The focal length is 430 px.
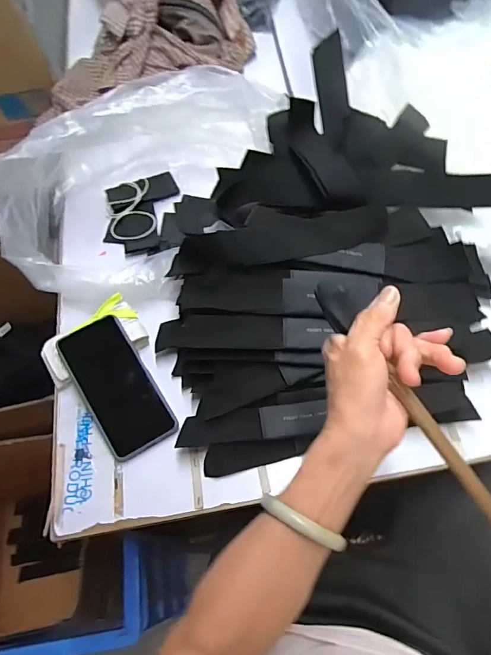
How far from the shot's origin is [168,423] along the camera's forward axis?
18.92 inches

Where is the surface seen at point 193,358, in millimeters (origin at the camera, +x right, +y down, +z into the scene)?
(-60, 41, 501)

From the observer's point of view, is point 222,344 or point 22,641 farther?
point 22,641

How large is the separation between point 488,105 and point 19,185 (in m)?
0.567

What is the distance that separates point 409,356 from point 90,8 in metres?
1.137

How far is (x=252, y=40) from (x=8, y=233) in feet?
1.927

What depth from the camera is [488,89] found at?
0.527 m

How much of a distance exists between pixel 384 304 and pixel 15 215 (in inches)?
18.02

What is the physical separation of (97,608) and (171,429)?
0.469 meters

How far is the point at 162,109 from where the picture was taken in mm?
606

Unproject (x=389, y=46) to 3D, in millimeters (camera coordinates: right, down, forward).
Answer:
(178, -337, 560)

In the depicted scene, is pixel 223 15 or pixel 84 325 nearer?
pixel 84 325

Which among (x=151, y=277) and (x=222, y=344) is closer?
(x=222, y=344)

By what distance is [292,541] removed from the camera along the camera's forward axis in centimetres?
27.6

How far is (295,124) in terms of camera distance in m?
0.579

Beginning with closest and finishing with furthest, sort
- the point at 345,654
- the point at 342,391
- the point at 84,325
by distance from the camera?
the point at 342,391 < the point at 345,654 < the point at 84,325

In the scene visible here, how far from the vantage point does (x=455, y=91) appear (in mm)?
538

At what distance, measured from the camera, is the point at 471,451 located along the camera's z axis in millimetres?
448

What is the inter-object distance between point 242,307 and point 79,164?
38.6cm

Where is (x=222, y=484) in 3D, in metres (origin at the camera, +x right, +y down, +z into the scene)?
(-0.025, 0.175, 0.449)

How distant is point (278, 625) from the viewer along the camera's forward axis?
28.0cm

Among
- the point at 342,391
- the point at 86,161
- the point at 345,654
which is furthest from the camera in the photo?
the point at 86,161

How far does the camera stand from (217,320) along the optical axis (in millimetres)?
474
